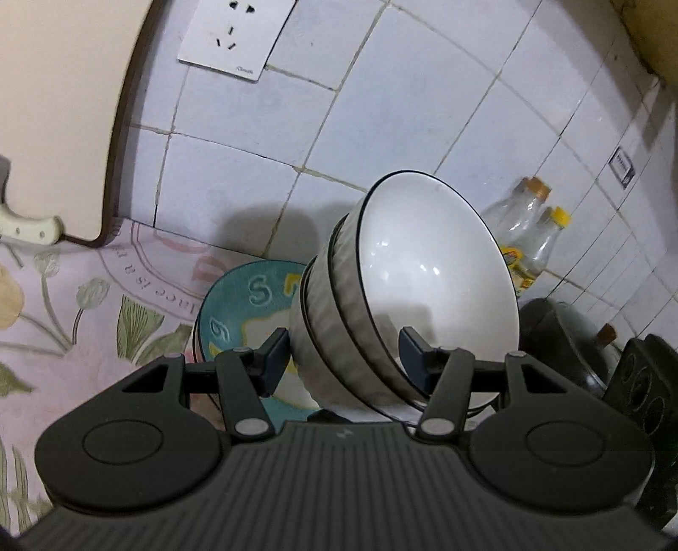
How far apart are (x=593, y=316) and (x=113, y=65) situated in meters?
1.231

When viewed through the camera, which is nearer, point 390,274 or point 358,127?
point 390,274

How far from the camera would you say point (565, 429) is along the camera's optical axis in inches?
1.93

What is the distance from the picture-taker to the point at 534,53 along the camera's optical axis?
267mm

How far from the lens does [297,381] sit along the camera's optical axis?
0.866 feet

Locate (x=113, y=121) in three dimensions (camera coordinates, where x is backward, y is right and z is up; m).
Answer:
(-0.214, -0.212, 0.131)

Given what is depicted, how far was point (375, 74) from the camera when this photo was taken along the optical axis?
27.9cm

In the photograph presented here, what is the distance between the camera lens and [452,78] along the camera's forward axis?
0.950 ft

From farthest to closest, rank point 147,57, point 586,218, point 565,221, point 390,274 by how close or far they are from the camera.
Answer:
point 586,218
point 565,221
point 147,57
point 390,274

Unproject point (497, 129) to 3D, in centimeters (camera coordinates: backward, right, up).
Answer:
(-33.7, 19.5, 16.7)

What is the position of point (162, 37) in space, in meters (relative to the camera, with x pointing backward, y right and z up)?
(-0.208, -0.172, 0.216)

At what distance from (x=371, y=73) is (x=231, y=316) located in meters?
0.274

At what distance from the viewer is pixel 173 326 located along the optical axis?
0.266m

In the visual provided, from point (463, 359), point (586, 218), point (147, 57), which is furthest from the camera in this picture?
point (586, 218)

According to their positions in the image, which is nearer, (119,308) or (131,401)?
(131,401)

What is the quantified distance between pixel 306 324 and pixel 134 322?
218 mm

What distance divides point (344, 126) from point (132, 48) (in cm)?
23.3

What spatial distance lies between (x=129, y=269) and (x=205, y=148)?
153 millimetres

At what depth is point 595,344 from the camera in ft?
1.458

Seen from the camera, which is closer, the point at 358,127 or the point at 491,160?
the point at 358,127

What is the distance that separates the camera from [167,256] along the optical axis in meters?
0.320

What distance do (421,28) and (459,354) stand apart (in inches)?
12.23

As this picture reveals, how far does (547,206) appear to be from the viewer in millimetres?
433
